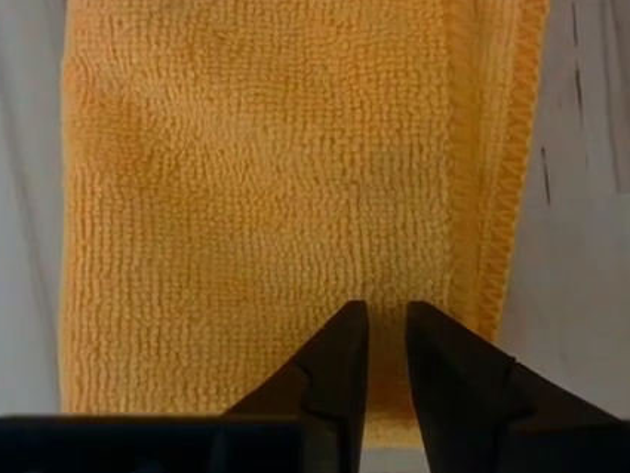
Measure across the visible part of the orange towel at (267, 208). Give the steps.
Physical size ~ 10.3 cm
Endpoints: (68, 207), (517, 210)
Size in the image = sqrt((517 - 68)**2 + (210 - 207)**2) = 449 px
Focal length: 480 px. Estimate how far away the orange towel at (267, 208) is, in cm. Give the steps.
Distance from the camera = focal length * physical size / size in the image = 480 * 10.3 / 449 = 11.0 cm
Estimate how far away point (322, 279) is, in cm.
10.9
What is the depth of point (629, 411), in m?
0.120
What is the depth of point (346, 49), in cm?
10.8
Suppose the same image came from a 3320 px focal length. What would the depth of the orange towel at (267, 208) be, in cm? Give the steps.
Distance from the camera = focal length * physical size / size in the image = 3320 * 10.3 / 449 = 76.2 cm
